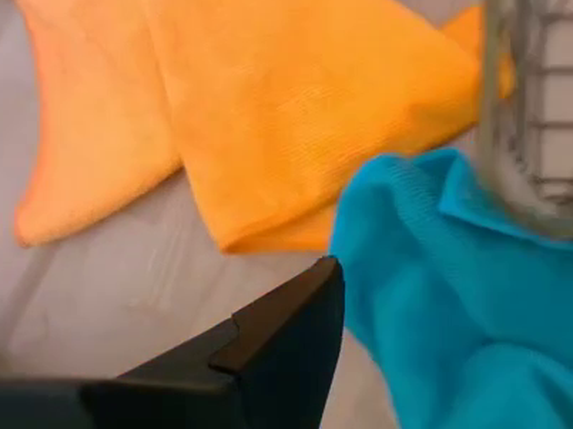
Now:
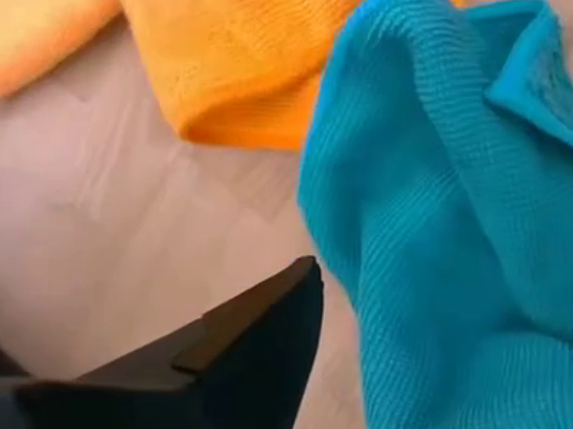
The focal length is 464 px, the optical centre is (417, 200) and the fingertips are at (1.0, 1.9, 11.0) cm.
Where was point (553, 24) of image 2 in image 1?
[467, 162]
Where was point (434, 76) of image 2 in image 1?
[406, 205]
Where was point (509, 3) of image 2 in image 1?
[438, 152]
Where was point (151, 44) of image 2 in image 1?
[202, 188]
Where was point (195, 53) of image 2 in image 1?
[234, 196]
